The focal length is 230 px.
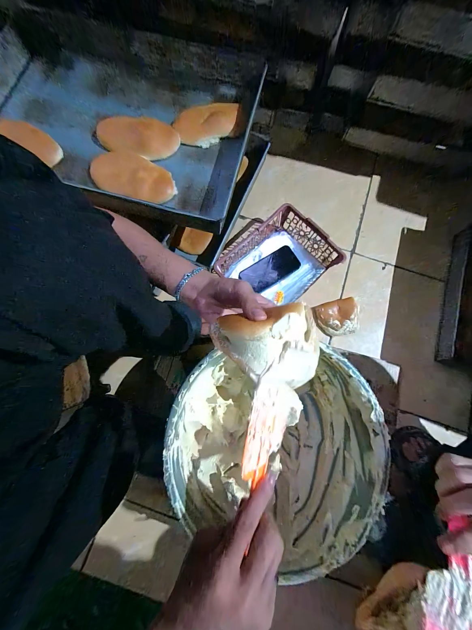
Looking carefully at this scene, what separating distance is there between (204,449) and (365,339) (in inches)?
20.29

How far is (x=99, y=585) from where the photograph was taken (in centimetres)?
48.8

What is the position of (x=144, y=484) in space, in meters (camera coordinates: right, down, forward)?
(-0.214, 0.398, 0.527)

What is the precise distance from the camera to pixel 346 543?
37.8cm

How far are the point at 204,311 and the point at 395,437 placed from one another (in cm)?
60.0

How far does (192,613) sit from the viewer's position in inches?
7.66

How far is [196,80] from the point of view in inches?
22.78

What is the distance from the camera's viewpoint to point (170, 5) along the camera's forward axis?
1.669 ft

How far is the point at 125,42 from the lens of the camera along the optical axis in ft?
1.73

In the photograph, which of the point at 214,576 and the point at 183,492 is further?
the point at 183,492

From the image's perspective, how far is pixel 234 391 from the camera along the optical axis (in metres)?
0.51

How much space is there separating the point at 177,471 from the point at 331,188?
0.85 meters

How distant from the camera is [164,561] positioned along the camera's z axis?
0.50 m

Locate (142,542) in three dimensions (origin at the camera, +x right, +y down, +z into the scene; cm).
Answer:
(-21.2, 51.5, 50.9)

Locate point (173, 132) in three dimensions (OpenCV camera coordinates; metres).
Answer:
(-0.141, -0.412, 0.509)

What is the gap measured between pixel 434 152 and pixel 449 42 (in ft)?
0.85

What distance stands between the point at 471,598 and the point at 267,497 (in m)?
0.19

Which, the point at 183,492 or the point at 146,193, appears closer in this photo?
the point at 183,492

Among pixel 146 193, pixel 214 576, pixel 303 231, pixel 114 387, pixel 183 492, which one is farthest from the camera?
pixel 303 231

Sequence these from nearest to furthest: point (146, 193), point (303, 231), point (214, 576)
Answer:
point (214, 576) < point (146, 193) < point (303, 231)

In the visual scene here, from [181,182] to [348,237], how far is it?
1.680 ft

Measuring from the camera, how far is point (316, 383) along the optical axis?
1.818 feet

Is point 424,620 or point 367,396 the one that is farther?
point 367,396
